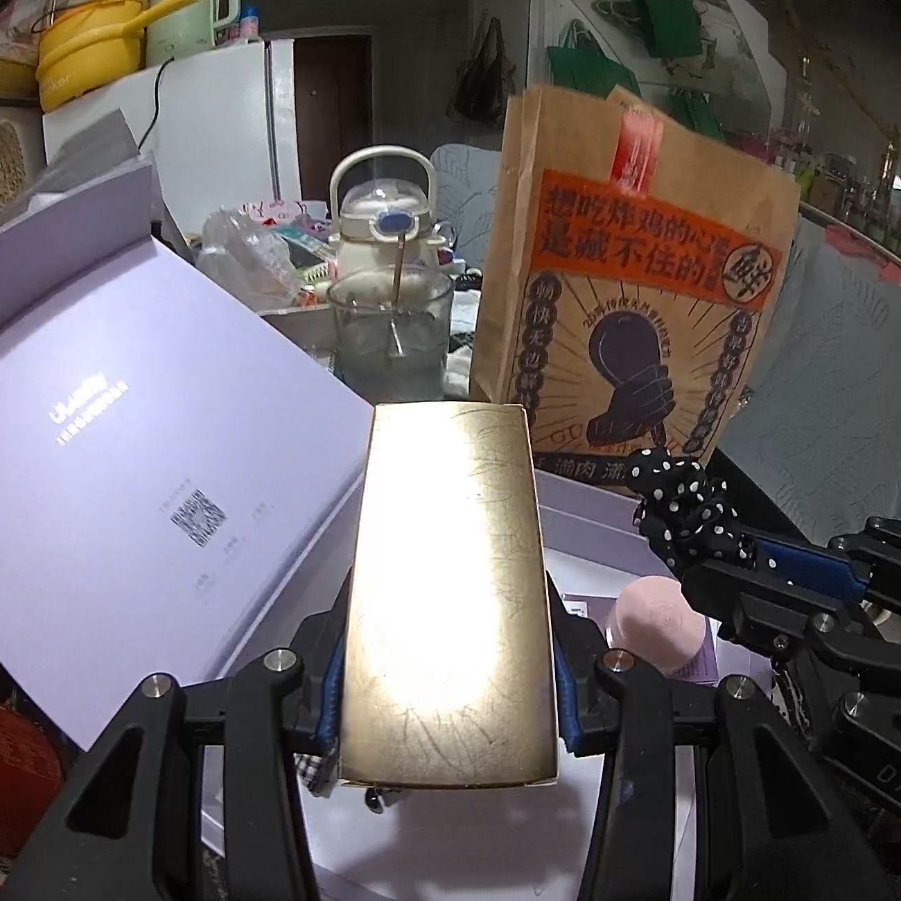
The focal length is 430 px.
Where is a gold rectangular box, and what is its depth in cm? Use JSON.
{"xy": [448, 683], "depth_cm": 7.8}
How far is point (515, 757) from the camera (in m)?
0.07
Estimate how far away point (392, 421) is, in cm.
11.6
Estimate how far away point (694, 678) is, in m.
0.17
